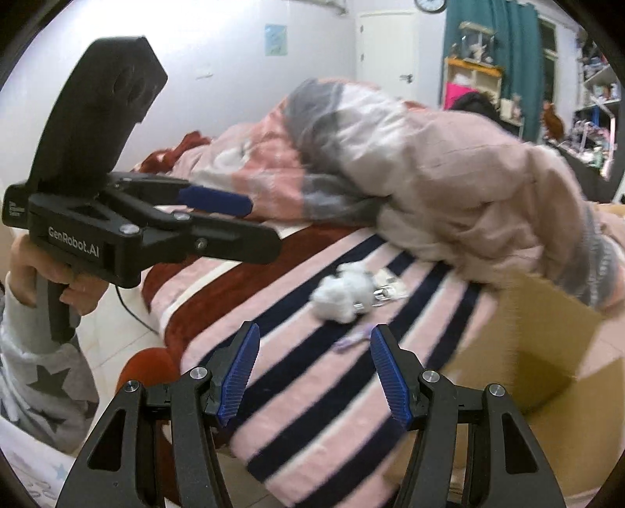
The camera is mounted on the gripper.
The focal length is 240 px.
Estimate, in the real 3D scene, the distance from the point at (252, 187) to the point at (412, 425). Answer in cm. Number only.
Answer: 48
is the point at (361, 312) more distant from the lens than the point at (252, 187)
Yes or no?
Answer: No
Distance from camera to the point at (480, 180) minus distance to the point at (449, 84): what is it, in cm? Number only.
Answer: -138
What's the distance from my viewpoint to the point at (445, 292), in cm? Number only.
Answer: 35
